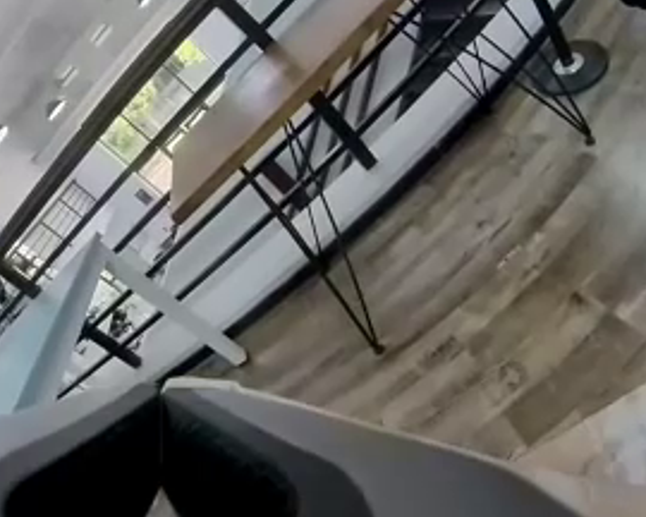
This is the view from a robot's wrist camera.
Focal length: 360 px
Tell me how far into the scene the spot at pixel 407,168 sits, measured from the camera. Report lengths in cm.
133.6 centimeters
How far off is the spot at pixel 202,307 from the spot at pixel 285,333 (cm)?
46.8 centimeters
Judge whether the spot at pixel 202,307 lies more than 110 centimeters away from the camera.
yes
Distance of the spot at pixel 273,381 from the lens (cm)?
121.5 centimeters
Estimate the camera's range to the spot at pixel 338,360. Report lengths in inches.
44.7 inches
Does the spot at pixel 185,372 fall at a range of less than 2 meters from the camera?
yes
